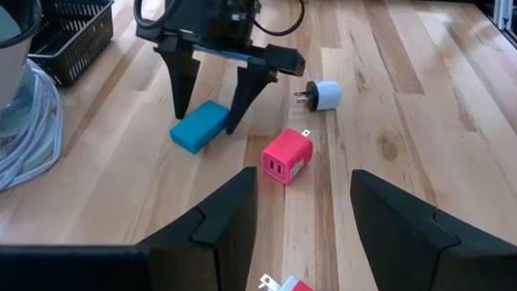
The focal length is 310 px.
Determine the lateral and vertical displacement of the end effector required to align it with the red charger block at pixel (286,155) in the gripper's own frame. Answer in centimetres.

To line the gripper up with the red charger block at pixel (286,155) in its own frame, it should move 0.1 centimetres left and 6.5 centimetres down.

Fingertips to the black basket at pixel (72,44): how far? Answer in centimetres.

Around 40.2 centimetres to the black basket at pixel (72,44).

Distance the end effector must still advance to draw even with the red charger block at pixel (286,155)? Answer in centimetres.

It's 17.4 centimetres.

